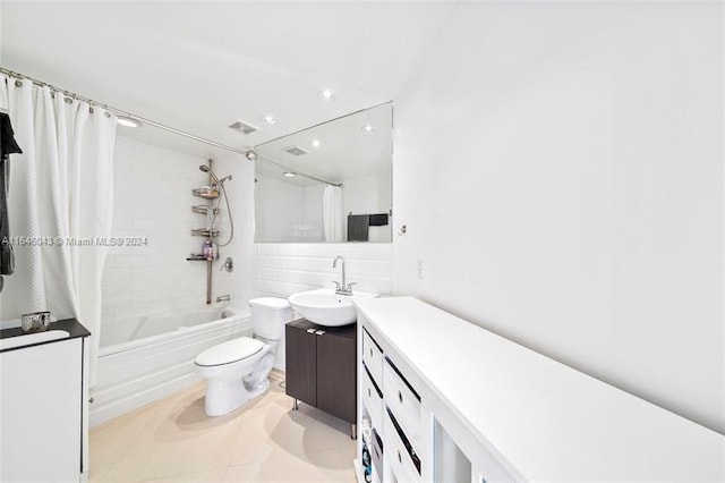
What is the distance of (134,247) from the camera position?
2.49 meters

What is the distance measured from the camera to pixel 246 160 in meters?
2.72

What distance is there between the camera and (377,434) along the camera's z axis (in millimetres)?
1060

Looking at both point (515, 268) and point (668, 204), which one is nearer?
point (668, 204)

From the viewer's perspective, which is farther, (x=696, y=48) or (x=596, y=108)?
(x=596, y=108)

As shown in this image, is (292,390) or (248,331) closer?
(292,390)

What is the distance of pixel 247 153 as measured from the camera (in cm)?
259

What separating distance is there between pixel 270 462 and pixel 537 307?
5.39ft

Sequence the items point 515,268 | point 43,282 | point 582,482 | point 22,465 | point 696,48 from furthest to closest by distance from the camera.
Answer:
1. point 43,282
2. point 22,465
3. point 515,268
4. point 696,48
5. point 582,482

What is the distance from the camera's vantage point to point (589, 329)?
61 centimetres

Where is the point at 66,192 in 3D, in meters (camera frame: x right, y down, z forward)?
(-1.83, -0.31, 1.51)

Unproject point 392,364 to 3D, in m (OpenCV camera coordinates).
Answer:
(0.10, 0.43, 0.85)

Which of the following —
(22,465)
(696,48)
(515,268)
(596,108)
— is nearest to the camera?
(696,48)

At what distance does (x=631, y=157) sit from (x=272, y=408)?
92.7 inches

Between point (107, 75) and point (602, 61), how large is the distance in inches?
96.4

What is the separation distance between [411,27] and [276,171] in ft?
6.02

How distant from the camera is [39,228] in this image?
1.40 metres

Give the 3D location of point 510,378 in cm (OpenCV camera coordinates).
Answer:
(35, 32, 57)

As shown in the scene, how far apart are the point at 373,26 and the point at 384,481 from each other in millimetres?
2006

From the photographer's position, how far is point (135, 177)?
2.47 m

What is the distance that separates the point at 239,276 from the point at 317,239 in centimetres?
122

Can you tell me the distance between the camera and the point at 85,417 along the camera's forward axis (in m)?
1.29

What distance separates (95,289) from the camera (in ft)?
5.33
